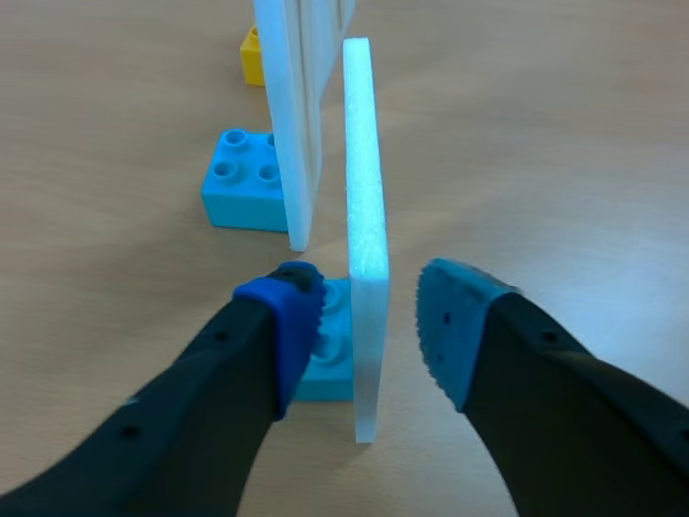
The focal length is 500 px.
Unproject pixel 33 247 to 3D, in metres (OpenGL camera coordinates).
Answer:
(-0.113, 0.004, -0.179)

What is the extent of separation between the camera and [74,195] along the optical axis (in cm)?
19.3

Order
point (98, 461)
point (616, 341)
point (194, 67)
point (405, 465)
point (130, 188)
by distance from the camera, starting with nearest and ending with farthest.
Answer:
point (98, 461) < point (405, 465) < point (616, 341) < point (130, 188) < point (194, 67)

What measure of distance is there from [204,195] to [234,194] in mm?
10

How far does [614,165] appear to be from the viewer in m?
0.21

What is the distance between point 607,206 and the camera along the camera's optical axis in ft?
0.65

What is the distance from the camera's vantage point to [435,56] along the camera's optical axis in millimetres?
247

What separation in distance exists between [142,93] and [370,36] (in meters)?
0.12

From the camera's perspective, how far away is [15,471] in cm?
13.7

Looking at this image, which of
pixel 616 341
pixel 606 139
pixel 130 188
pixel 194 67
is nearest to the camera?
pixel 616 341

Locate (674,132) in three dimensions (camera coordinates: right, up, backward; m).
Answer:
(0.145, 0.056, -0.223)

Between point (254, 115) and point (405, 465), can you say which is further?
point (254, 115)

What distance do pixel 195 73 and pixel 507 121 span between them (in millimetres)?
146

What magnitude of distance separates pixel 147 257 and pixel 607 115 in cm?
20.6

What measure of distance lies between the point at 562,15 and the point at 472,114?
10.1 cm

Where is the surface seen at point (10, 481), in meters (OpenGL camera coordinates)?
(-0.093, -0.062, -0.136)

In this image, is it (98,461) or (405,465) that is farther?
(405,465)

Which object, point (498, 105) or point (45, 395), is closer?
point (45, 395)

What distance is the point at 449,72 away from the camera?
0.24 m

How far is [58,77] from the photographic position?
23.3cm

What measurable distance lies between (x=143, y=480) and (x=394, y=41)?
239 mm

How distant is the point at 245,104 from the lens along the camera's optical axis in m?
0.23

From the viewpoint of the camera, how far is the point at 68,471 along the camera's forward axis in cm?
6.6
